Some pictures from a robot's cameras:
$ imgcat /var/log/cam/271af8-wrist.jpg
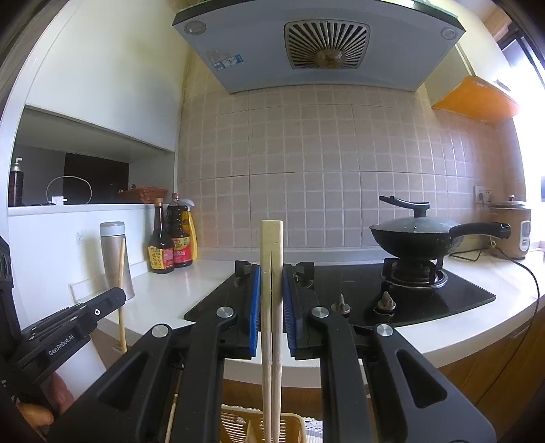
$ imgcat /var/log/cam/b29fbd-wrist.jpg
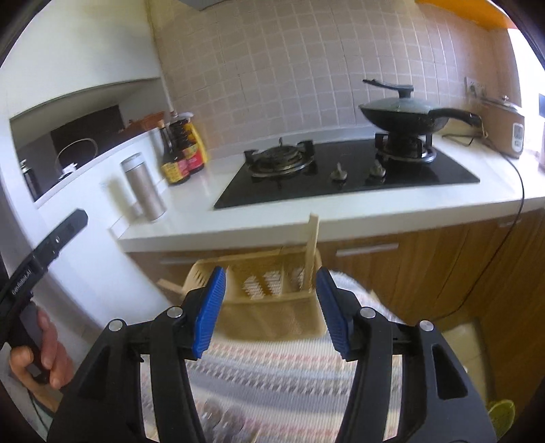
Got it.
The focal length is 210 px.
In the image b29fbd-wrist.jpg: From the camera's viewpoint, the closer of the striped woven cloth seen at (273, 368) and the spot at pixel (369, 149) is the striped woven cloth seen at (273, 368).
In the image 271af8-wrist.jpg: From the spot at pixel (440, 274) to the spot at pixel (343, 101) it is 76.1 cm.
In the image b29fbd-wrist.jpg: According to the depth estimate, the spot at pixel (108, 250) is 49.4 cm from the camera.
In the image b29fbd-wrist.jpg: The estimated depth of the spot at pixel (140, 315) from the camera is 56.9 cm.
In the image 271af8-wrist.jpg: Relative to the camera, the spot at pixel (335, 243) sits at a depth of 80.8 cm.
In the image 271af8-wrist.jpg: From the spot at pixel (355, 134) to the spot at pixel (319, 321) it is 85.9 cm.
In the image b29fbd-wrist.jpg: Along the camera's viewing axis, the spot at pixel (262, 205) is 47.4 cm out.
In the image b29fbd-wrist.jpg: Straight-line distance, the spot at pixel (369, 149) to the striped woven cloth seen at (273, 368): 67.4 cm.
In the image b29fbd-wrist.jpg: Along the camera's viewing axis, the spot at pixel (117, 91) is 57.5 cm out.
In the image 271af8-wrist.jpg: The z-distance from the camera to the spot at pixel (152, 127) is 69.9 cm.
